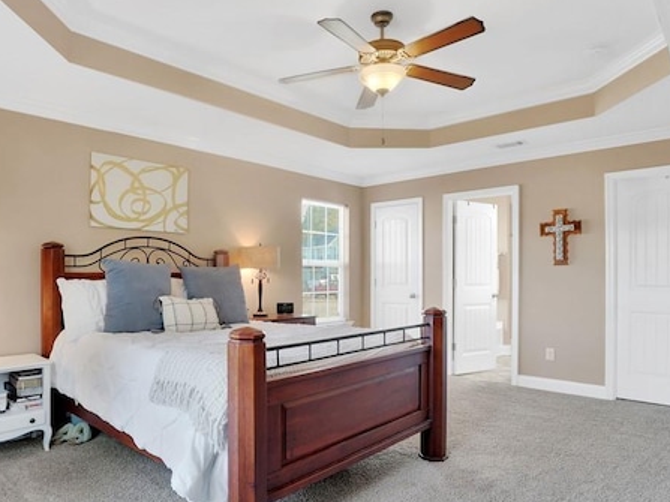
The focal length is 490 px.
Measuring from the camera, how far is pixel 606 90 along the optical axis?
13.4 feet

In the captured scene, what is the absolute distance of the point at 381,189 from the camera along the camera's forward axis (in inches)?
249

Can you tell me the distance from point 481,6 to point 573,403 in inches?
131

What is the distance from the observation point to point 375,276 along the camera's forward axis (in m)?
6.33

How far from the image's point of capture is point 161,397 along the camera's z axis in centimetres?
223

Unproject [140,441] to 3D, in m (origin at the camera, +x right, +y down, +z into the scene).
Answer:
(-0.98, 0.96, 2.33)

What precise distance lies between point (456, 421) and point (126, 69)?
3.45m

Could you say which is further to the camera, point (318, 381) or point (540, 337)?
point (540, 337)

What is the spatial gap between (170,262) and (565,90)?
3588 millimetres

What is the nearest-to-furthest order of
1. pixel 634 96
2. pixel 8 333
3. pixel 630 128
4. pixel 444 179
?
1. pixel 8 333
2. pixel 634 96
3. pixel 630 128
4. pixel 444 179

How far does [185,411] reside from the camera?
209 centimetres

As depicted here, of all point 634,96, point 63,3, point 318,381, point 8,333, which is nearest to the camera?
point 318,381

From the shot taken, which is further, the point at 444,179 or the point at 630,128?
the point at 444,179

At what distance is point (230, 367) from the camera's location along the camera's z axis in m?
1.85

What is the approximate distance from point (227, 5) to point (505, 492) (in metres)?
3.04

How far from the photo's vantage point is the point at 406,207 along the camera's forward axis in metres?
6.11

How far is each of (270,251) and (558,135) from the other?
2795 millimetres

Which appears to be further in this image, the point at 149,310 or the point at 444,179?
the point at 444,179

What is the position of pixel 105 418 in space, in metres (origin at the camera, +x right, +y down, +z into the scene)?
(-1.31, 0.96, 2.63)

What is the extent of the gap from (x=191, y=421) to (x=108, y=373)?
902 millimetres

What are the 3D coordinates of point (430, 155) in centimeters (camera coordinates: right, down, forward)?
(98, -99, 535)

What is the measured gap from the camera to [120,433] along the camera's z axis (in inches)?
101

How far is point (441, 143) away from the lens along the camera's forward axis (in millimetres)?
5014
